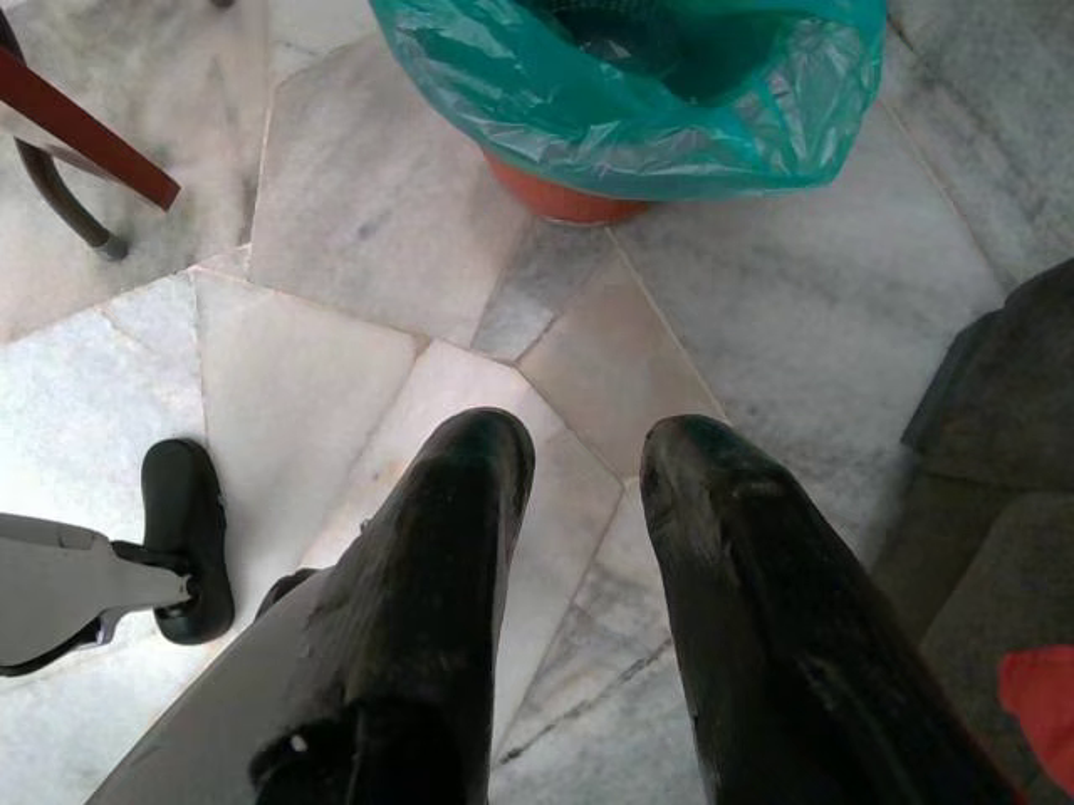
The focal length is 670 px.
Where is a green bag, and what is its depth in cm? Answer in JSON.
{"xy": [625, 99], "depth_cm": 35.0}
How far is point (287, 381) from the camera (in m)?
0.636
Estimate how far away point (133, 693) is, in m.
0.620
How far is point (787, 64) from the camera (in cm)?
33.4
